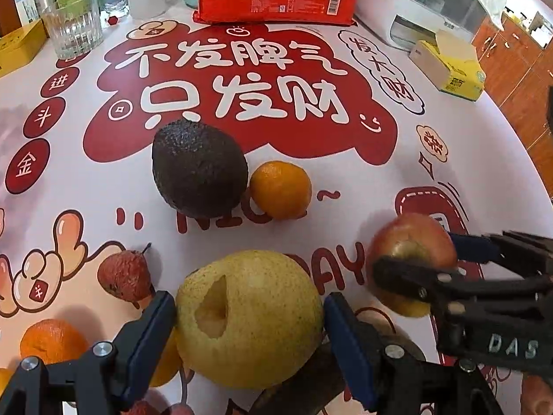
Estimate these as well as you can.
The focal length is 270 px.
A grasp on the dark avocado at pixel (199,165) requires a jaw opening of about 2.3 inches.
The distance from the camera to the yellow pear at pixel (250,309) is 3.7 inches.
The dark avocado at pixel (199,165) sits 5.7 inches from the camera.
